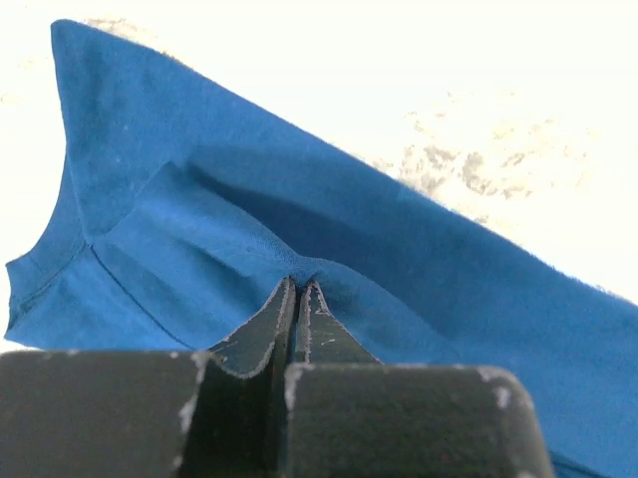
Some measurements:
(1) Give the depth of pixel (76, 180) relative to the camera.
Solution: The estimated depth of pixel (76, 180) from the camera is 216 mm.
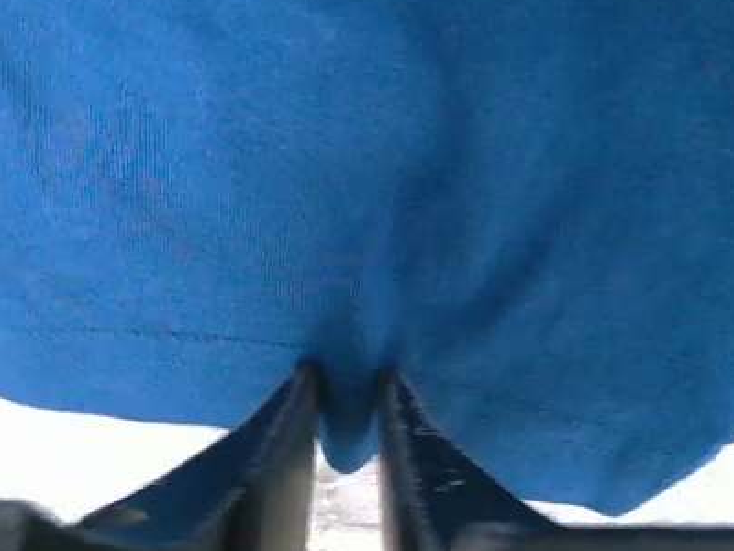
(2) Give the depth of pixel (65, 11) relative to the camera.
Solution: The estimated depth of pixel (65, 11) from the camera is 109 mm.
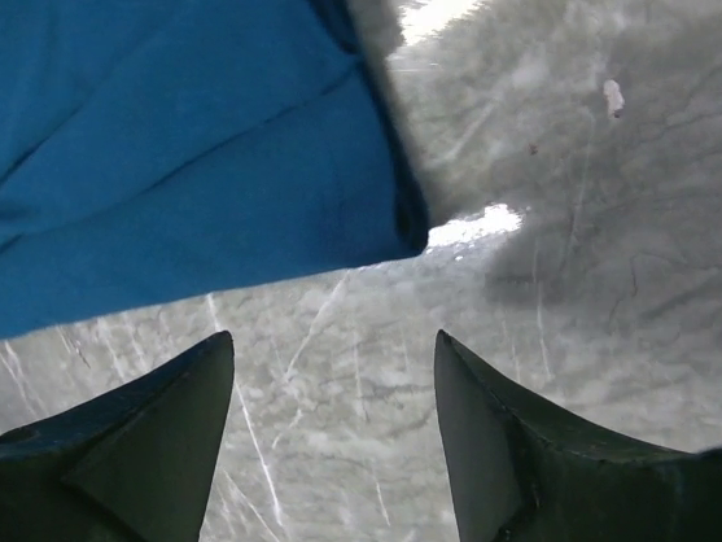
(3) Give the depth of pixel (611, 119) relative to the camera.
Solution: The estimated depth of pixel (611, 119) from the camera is 120 mm.
